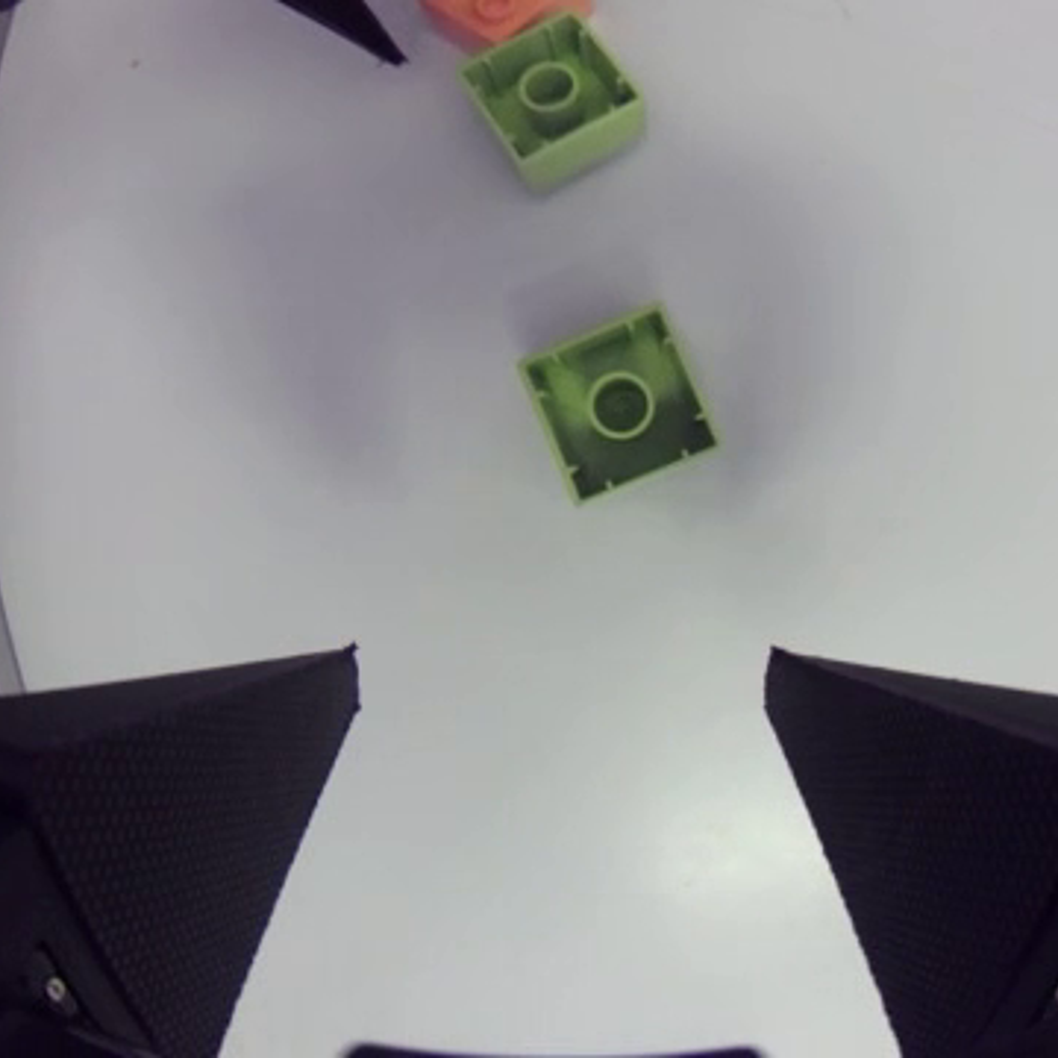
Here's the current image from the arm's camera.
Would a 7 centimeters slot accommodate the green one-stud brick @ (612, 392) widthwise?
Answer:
Yes.
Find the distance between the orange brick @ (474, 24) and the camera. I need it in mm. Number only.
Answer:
129
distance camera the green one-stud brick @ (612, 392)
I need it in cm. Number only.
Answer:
13.5
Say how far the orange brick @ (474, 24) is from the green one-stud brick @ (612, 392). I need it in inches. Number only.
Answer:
3.8
